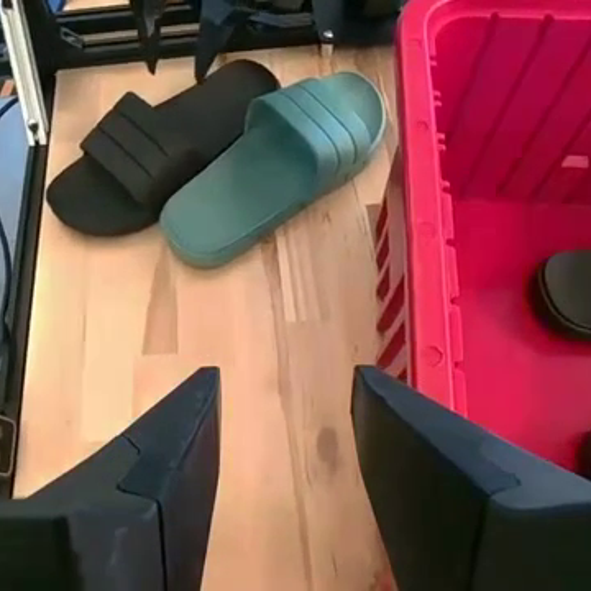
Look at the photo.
With x set to the black slide seen at column 151, row 145's center column, would img[:, :x] contain the teal slide seen at column 316, row 123's center?
a. no
b. yes
a
Would lifting the black slide seen at column 151, row 145 straight up in the picture leave it on the right side of the image?
a. no
b. yes
a
